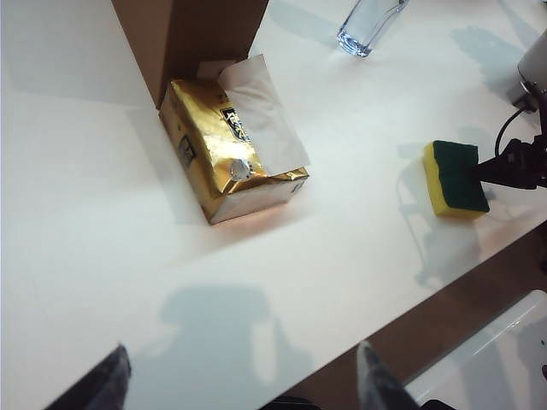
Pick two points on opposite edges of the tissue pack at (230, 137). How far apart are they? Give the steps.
Real size ≈ 14.2 cm
Edge pixels: (203, 79), (263, 208)
Size in pixels = sqrt((263 - 203)^2 + (208 - 79)^2) = 142 px
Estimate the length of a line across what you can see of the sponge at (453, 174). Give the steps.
Real size ≈ 10.8 cm
Edge pixels: (447, 142), (462, 218)
Size in pixels = sqrt((462 - 447)^2 + (218 - 142)^2) = 77 px
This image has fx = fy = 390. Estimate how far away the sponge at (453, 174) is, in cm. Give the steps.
Depth = focal length * real size / size in pixels = 390 * 10.8 / 77 = 54.7 cm
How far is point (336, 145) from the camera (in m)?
0.51
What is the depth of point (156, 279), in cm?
33.9
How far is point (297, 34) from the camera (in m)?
0.58
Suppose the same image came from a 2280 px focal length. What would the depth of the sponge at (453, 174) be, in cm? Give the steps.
Depth = focal length * real size / size in pixels = 2280 * 10.8 / 77 = 319.8 cm
